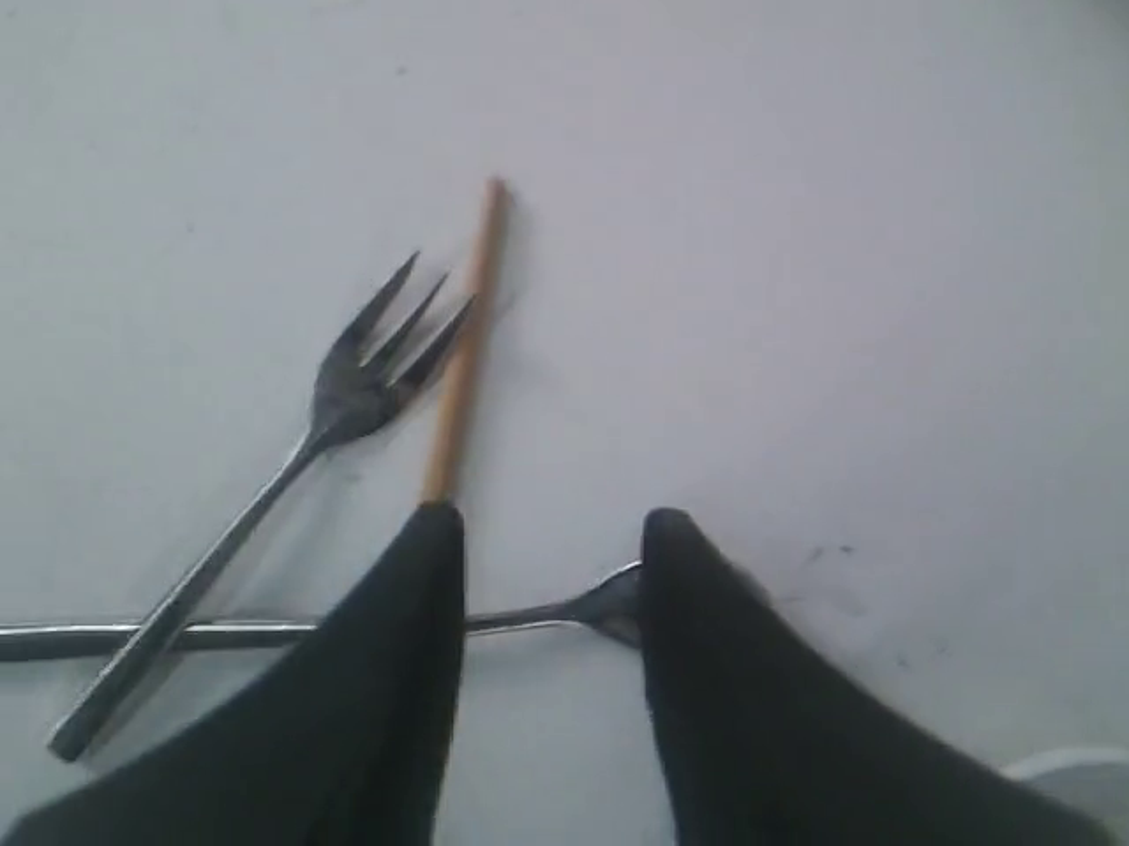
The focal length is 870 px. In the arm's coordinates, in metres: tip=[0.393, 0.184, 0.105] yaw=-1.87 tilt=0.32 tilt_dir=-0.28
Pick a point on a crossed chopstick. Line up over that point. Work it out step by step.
Crossed chopstick: pixel (464, 335)
Going straight down, the gripper lands at: (563, 503)
Error right in the image ~ -0.026 m
Error up in the image ~ 0.043 m
Image right, in the arm's axes = (cos(yaw), sin(yaw)) = (cos(-1.87), sin(-1.87)) = (-0.295, -0.956)
Image up, in the arm's axes = (-sin(yaw), cos(yaw)) = (0.956, -0.295)
Move = error right * image right + error up * image up = -0.026 * (-0.295, -0.956) + 0.043 * (0.956, -0.295) = (0.049, 0.012) m
Target = tip + move = (0.393, 0.184) + (0.049, 0.012) = (0.442, 0.196) m
Distance to move = sqrt(0.049**2 + 0.012**2) = 0.050 m
Lined up before the move (within 0.02 m)? 0.050 >= 0.02, so no
